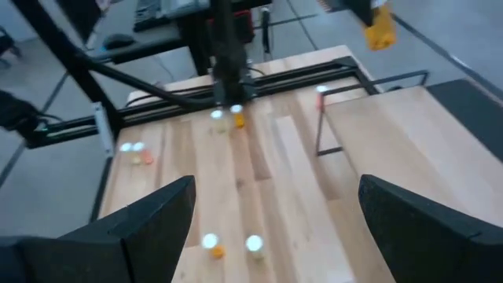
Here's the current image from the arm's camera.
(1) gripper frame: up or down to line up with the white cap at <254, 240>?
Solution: down
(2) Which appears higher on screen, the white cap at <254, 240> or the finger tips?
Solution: the finger tips
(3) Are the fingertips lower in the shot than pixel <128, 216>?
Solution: no
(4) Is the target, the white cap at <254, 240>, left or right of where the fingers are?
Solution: left
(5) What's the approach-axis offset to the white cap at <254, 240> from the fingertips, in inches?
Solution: 9.7 in
